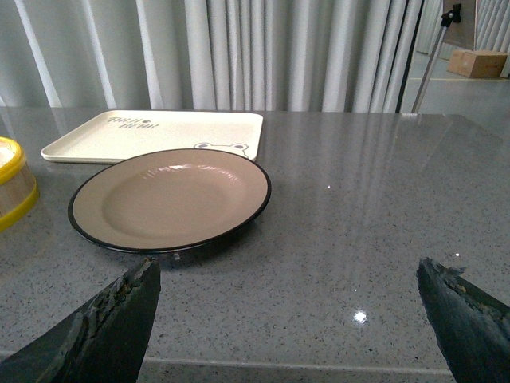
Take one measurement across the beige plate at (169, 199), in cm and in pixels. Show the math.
True span ≈ 21.4 cm
Edge pixels: (69, 214), (269, 187)
Apparent span = √((269 − 69)² + (214 − 187)²) = 202 px
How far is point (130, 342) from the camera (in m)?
0.081
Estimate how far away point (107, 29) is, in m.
0.730
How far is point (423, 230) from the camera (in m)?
0.378
